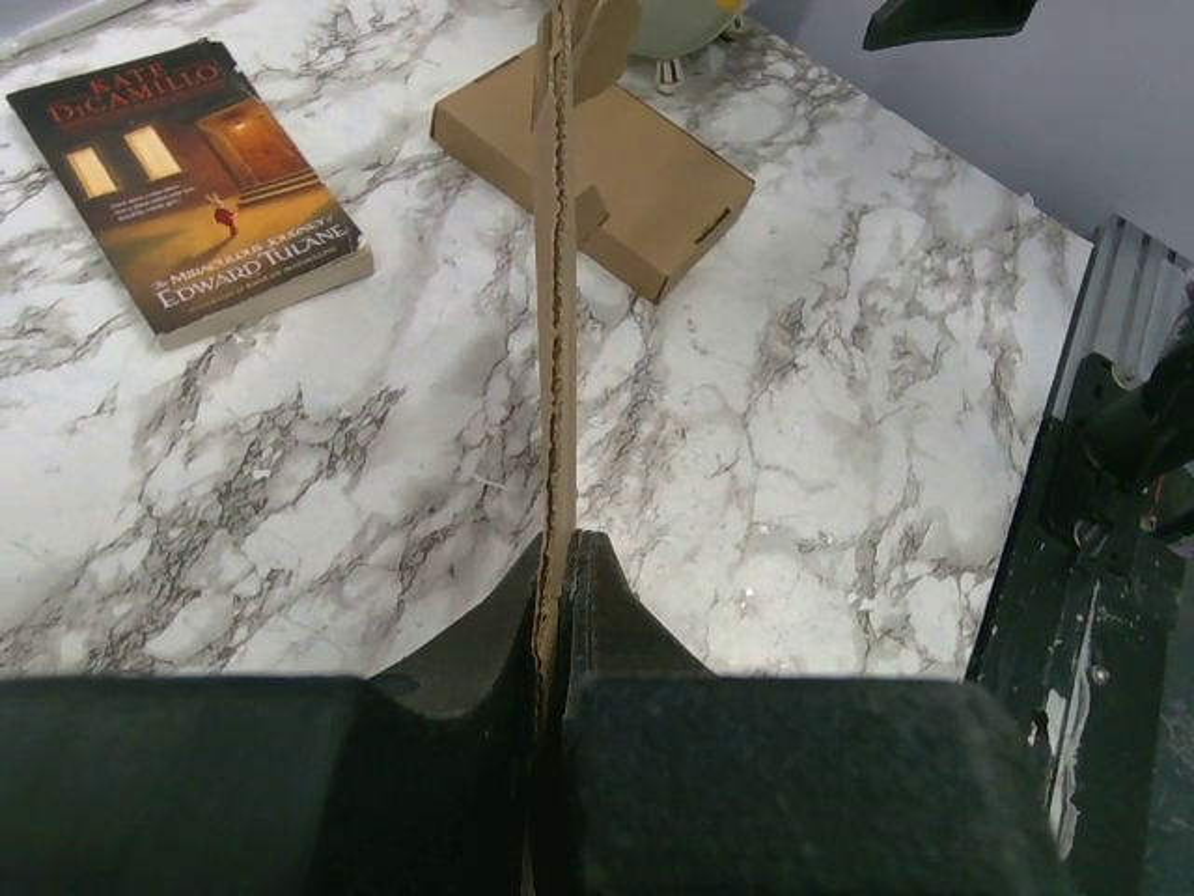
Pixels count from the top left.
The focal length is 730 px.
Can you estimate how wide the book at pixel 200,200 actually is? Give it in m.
0.130 meters
